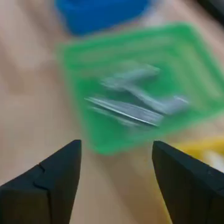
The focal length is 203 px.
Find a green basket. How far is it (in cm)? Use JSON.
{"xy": [135, 99], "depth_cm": 22.5}
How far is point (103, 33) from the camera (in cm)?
28.1
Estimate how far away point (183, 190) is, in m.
0.074
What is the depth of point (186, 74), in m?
0.235
